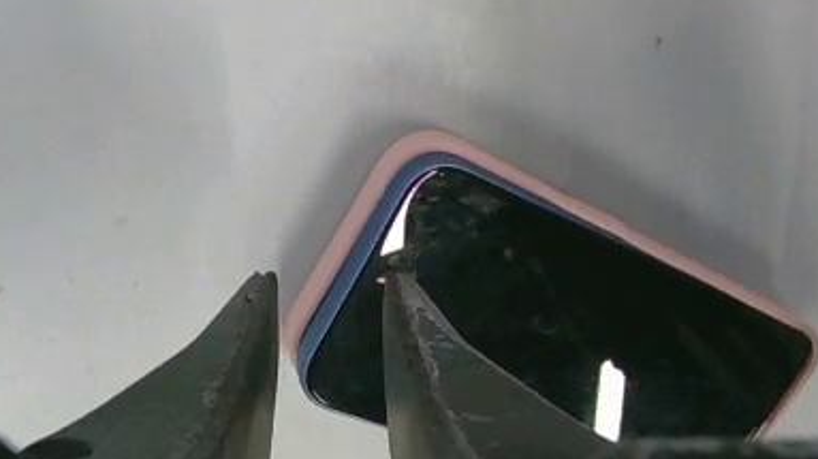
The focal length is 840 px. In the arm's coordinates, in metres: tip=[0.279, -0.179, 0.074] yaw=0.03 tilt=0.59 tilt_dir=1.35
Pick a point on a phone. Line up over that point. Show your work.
Phone: at (628, 336)
Spot straight below the gripper: (290, 186)
Offset right in the picture ≈ 0.090 m
Offset up in the picture ≈ -0.044 m
Picture right, in the arm's axes = (cos(yaw), sin(yaw)) = (cos(0.03), sin(0.03)) = (1.000, 0.030)
Picture up, in the arm's axes = (-sin(yaw), cos(yaw)) = (-0.030, 1.000)
Move = offset right · picture right + offset up · picture up = 0.090 · (1.000, 0.030) + (-0.044) · (-0.030, 1.000) = (0.091, -0.041) m
New position = tip + move = (0.279, -0.179) + (0.091, -0.041) = (0.370, -0.220) m
Length of the move = √(0.091² + (-0.041)²) = 0.100 m
Already lined up (within 0.02 m)? 0.100 ≥ 0.02, so no
